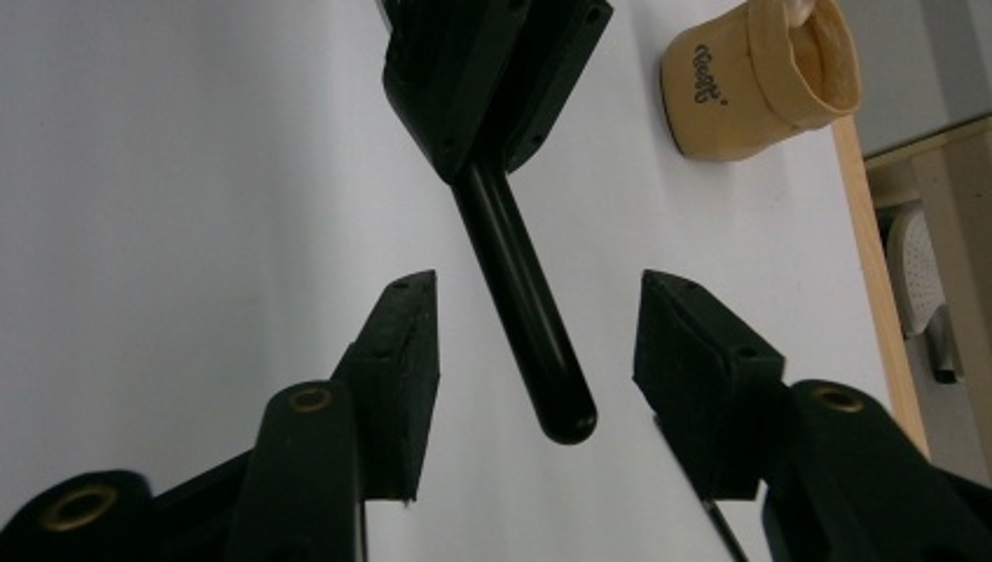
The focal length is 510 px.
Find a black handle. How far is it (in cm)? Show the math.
Location: (487, 204)
Endpoints: (470, 159), (578, 442)
Size in the image = √((578 - 470)² + (442 - 159)²) = 303 px
Physical size ≈ 6.1 cm
Depth = focal length × physical size / size in the image = 510 × 6.1 / 303 = 10.3 cm
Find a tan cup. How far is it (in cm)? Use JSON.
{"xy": [759, 78], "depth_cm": 25.4}
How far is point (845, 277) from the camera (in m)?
0.38
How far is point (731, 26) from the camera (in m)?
0.27
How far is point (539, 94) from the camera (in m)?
0.10
